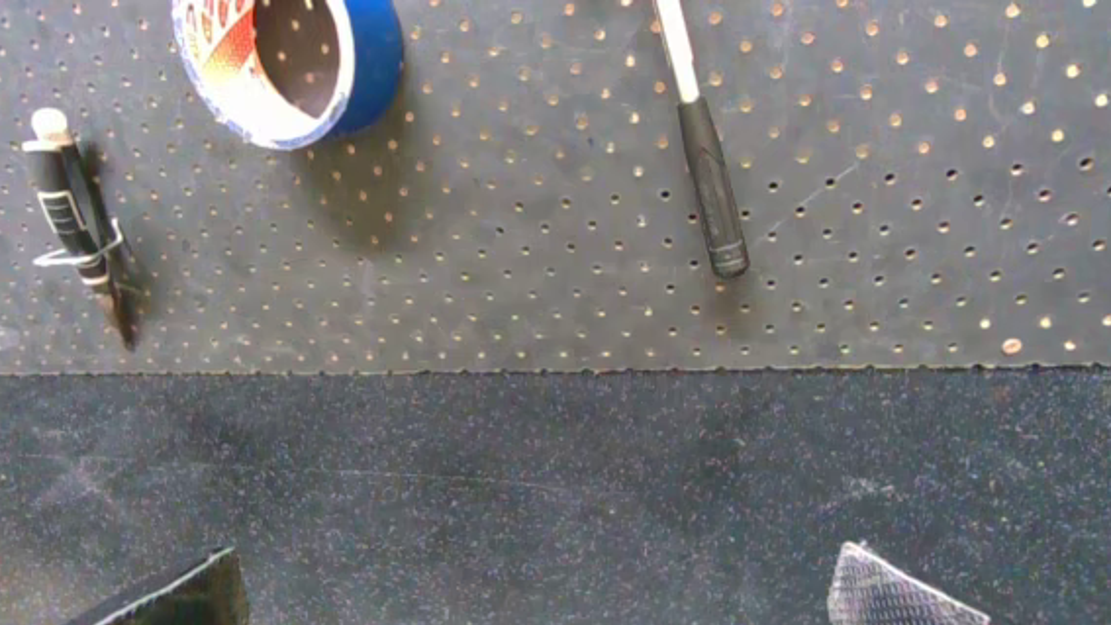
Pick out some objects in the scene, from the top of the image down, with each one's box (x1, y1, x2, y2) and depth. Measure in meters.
1. black handled tool: [656, 0, 750, 278], 0.328 m
2. blue tape roll: [172, 0, 404, 149], 0.336 m
3. black handled tool: [22, 108, 133, 349], 0.370 m

